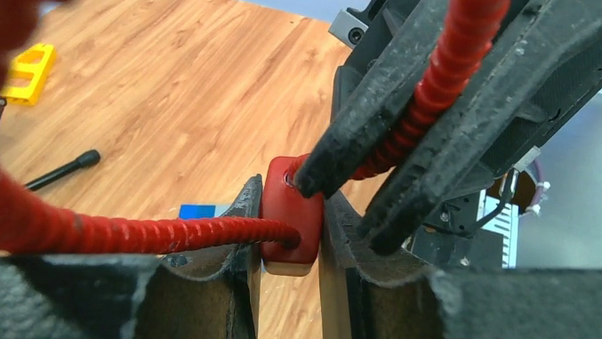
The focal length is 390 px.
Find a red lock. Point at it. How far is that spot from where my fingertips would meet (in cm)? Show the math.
Where the fingertips would meet: at (294, 186), depth ≈ 14.9 cm
Red lock: at (289, 262), depth ≈ 10.9 cm
Forward = object depth - fingertip depth = 10.9 - 14.9 = -4.0 cm
Right of the fingertips ≈ -0.1 cm
Down from the fingertips ≈ 1.7 cm
Straight-line distance = √(forward² + right² + down²) = √((-4.0)² + (-0.1)² + 1.7²) = 4.3 cm
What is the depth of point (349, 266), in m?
0.074
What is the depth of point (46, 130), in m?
0.529
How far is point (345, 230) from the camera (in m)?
0.094
